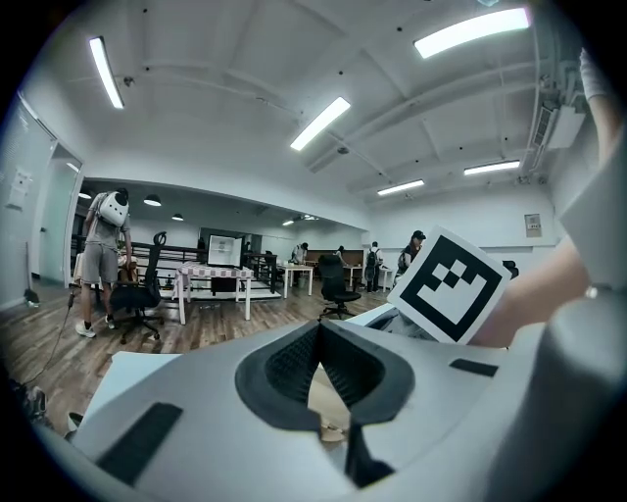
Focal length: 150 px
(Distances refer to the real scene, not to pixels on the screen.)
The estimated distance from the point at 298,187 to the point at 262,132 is 1.55 metres.
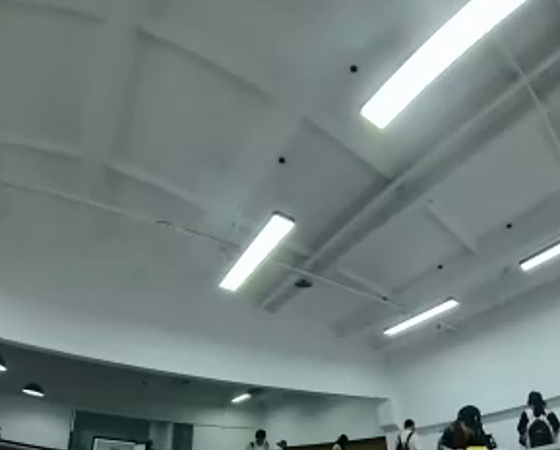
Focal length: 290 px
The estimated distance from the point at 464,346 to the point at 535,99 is 3.97 metres.
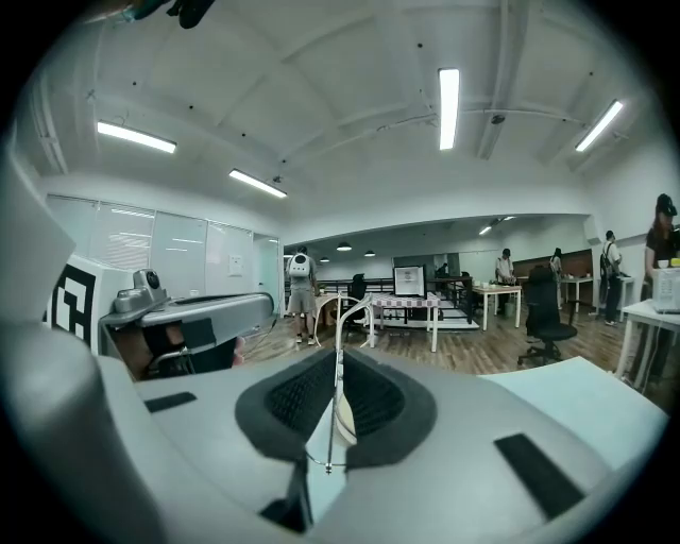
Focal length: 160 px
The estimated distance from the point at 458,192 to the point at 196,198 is 5.22 metres.
